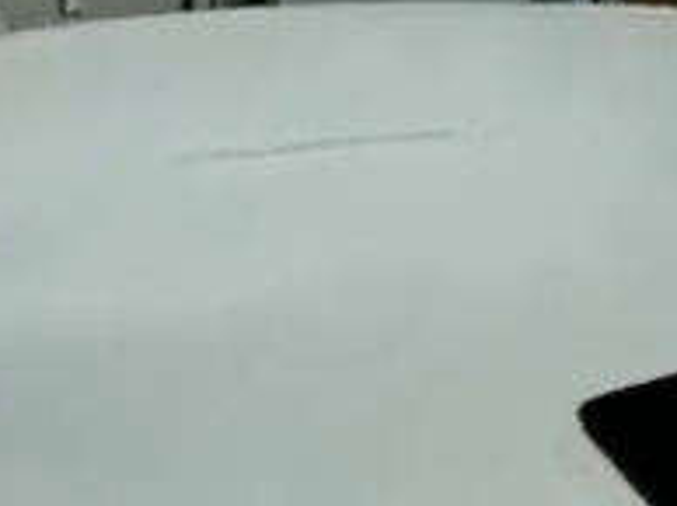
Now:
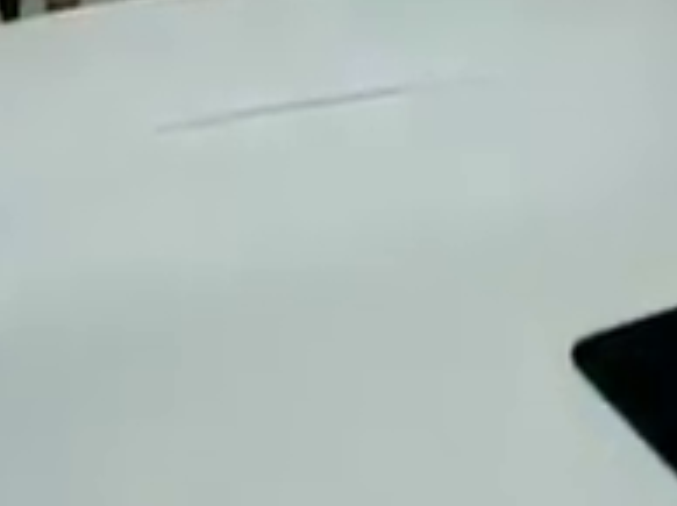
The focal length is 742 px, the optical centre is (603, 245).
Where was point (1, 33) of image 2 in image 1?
[12, 40]
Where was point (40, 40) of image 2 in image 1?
[50, 51]
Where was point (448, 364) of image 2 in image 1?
[457, 414]
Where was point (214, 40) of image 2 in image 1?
[225, 67]
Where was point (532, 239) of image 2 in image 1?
[537, 294]
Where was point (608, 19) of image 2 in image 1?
[614, 70]
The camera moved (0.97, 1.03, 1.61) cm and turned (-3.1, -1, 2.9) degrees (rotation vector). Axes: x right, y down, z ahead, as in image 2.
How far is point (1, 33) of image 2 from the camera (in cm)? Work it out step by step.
Match in image 1: (12, 40)
Lens distortion: too large to triangulate
Depth by eye: about 88.3 cm
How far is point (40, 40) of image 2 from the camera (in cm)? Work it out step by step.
Match in image 1: (50, 51)
Lens distortion: too large to triangulate
Depth by eye: about 82.1 cm
